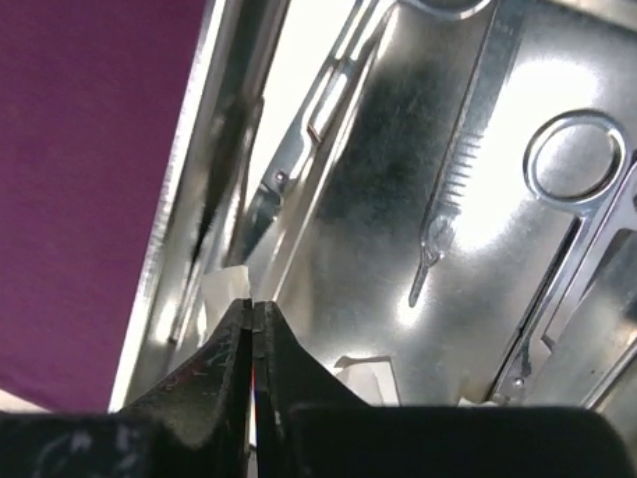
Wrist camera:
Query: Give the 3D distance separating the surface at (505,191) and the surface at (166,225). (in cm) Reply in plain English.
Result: Just about 10.0 centimetres.
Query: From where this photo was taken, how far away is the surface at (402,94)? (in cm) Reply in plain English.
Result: Its depth is about 16.1 centimetres.
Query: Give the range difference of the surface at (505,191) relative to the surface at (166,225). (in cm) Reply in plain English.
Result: Roughly 2.8 centimetres farther from the camera.
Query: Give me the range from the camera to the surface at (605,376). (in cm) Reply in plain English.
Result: Looks like 19.0 centimetres.
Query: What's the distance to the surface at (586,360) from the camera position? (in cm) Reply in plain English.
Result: The camera is 18.9 centimetres from the surface at (586,360).
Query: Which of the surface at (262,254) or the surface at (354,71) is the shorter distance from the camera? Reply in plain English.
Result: The surface at (354,71) is closest.
